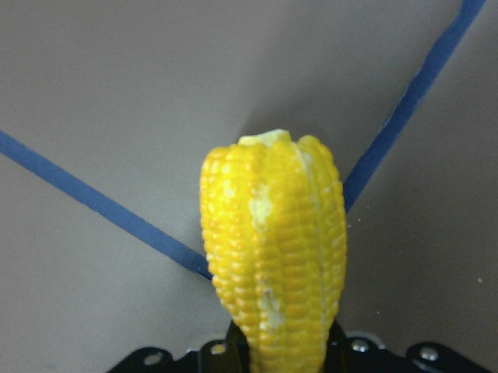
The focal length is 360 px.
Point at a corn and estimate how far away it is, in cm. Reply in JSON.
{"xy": [274, 217], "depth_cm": 10.6}
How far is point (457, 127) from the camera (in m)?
0.18
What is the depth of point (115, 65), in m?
0.18
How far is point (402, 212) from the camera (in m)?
0.18
